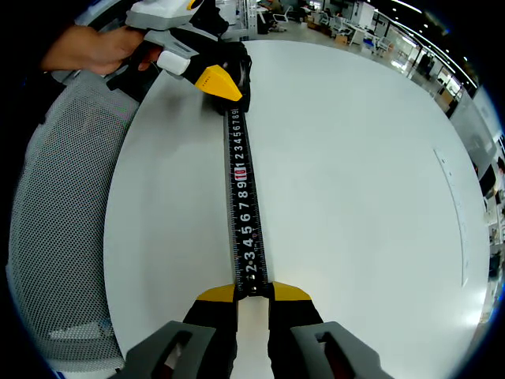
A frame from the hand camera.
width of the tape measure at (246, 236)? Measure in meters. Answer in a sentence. The width of the tape measure at (246, 236) is 0.022 metres.
